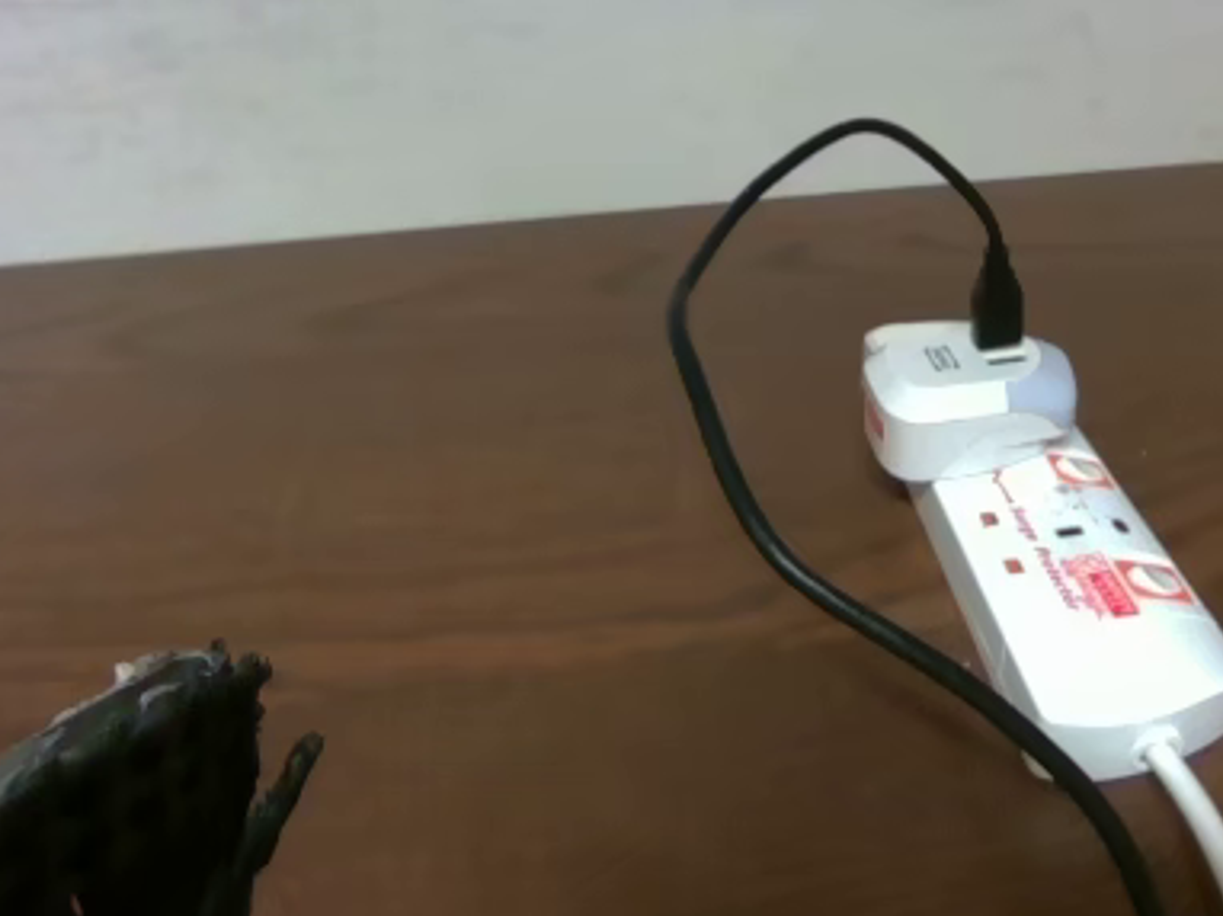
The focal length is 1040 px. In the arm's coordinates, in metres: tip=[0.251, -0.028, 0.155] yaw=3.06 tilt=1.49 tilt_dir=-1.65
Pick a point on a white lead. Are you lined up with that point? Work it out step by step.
White lead: at (1218, 866)
Spot straight below the gripper: below the image
Offset right in the image ~ 0.099 m
Offset up in the image ~ 0.087 m
Image right, in the arm's axes = (cos(yaw), sin(yaw)) = (cos(3.06), sin(3.06)) = (-0.997, 0.082)
Image up, in the arm's axes = (-sin(yaw), cos(yaw)) = (-0.082, -0.997)
Move = offset right * image right + offset up * image up = 0.099 * (-0.997, 0.082) + 0.087 * (-0.082, -0.997) = (-0.106, -0.079) m
Target = tip + move = (0.251, -0.028) + (-0.106, -0.079) = (0.145, -0.107) m
Distance to move = sqrt((-0.106)**2 + (-0.079)**2) = 0.132 m
Lined up (within 0.02 m)? 0.132 >= 0.02, so no
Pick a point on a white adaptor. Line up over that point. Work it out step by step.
White adaptor: at (955, 395)
Spot straight below the gripper: below the image
Offset right in the image ~ 0.059 m
Offset up in the image ~ 0.226 m
Image right, in the arm's axes = (cos(yaw), sin(yaw)) = (cos(3.06), sin(3.06)) = (-0.997, 0.082)
Image up, in the arm's axes = (-sin(yaw), cos(yaw)) = (-0.082, -0.997)
Move = offset right * image right + offset up * image up = 0.059 * (-0.997, 0.082) + 0.226 * (-0.082, -0.997) = (-0.077, -0.220) m
Target = tip + move = (0.251, -0.028) + (-0.077, -0.220) = (0.174, -0.248) m
Distance to move = sqrt((-0.077)**2 + (-0.220)**2) = 0.233 m
Already lined up (within 0.02 m)? 0.233 >= 0.02, so no
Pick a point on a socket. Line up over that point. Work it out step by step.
Socket: at (1083, 578)
Spot straight below the gripper: below the image
Offset right in the image ~ 0.089 m
Offset up in the image ~ 0.171 m
Image right, in the arm's axes = (cos(yaw), sin(yaw)) = (cos(3.06), sin(3.06)) = (-0.997, 0.082)
Image up, in the arm's axes = (-sin(yaw), cos(yaw)) = (-0.082, -0.997)
Move = offset right * image right + offset up * image up = 0.089 * (-0.997, 0.082) + 0.171 * (-0.082, -0.997) = (-0.103, -0.163) m
Target = tip + move = (0.251, -0.028) + (-0.103, -0.163) = (0.148, -0.191) m
Distance to move = sqrt((-0.103)**2 + (-0.163)**2) = 0.193 m
Already lined up (within 0.02 m)? 0.193 >= 0.02, so no
